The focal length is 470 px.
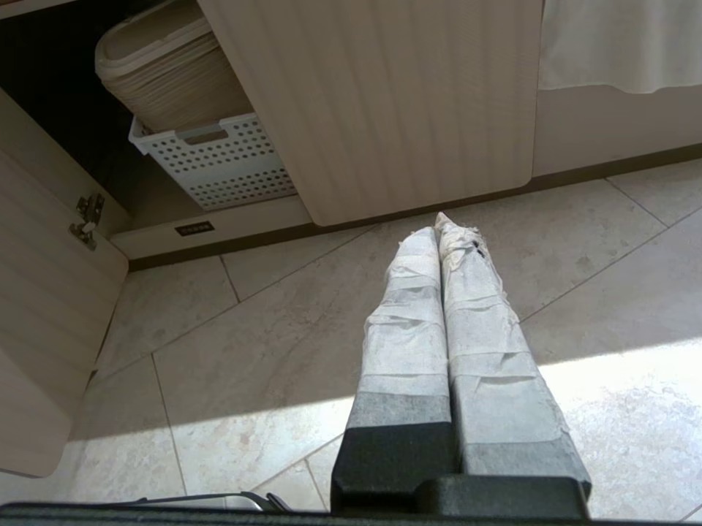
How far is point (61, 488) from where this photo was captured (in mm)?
794

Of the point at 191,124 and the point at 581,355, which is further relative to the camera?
the point at 191,124

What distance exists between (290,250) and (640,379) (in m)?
0.655

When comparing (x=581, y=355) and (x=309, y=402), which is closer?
(x=581, y=355)

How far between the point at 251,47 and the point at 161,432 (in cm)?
61.8

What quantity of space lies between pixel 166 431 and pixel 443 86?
702 mm

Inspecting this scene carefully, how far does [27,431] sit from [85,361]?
0.138m

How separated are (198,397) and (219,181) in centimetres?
38.9

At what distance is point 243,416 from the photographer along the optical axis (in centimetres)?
77.3

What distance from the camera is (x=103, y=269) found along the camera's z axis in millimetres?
906

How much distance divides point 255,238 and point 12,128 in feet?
1.361

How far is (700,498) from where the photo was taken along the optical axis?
0.521 m

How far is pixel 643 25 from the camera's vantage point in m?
0.572

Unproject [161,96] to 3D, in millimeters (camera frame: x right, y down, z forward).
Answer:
(-297, -263, 768)

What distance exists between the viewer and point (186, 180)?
897 mm

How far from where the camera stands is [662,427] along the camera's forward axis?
22.73 inches

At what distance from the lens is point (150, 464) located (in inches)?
30.47

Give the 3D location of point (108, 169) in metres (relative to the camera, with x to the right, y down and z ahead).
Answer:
(-0.555, -0.215, 1.129)

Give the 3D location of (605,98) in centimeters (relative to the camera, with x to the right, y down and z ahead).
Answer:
(39.6, -25.8, 68.7)

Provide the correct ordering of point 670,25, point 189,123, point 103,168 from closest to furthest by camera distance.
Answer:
1. point 670,25
2. point 189,123
3. point 103,168

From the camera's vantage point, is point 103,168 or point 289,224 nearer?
point 289,224

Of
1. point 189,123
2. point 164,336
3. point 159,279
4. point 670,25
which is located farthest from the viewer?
point 159,279

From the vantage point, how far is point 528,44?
0.601 m
